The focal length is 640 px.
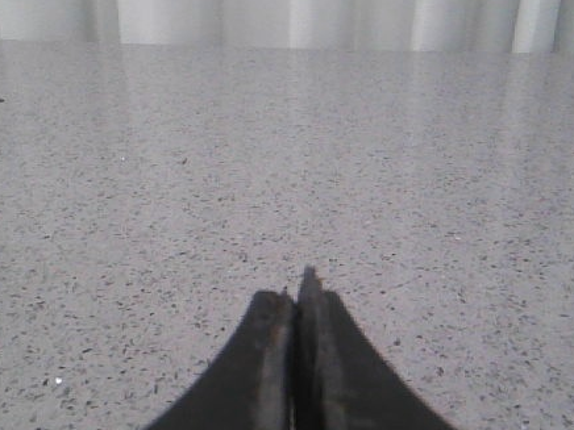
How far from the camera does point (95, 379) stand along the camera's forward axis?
22.4 cm

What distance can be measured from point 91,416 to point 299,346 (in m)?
0.126

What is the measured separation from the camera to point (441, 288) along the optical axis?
0.898 ft

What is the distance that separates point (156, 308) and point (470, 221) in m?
0.164

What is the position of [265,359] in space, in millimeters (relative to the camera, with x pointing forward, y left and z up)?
(87, 3, -19)

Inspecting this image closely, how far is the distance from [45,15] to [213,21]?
17.5 centimetres

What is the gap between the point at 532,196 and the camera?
0.354 m

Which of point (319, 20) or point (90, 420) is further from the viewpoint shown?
point (319, 20)

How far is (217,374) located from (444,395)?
15.2cm

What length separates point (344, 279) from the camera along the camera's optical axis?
280mm

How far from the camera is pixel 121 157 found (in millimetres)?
402

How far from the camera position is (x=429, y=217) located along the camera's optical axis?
33.1cm

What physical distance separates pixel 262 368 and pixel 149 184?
0.292 metres

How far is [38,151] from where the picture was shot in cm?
40.7

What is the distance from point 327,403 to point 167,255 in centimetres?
22.5

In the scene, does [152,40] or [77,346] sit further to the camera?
[152,40]

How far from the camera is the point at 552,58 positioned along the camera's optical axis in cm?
64.9

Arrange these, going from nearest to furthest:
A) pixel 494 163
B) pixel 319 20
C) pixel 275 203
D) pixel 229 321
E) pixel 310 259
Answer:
pixel 229 321
pixel 310 259
pixel 275 203
pixel 494 163
pixel 319 20

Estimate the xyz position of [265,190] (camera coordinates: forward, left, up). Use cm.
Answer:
(36.0, 1.2, 1.4)

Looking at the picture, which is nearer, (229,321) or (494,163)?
(229,321)

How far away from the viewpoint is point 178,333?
246 millimetres

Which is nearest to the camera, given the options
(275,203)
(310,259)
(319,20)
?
(310,259)

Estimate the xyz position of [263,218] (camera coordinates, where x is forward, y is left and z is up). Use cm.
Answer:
(32.8, 1.2, -0.2)
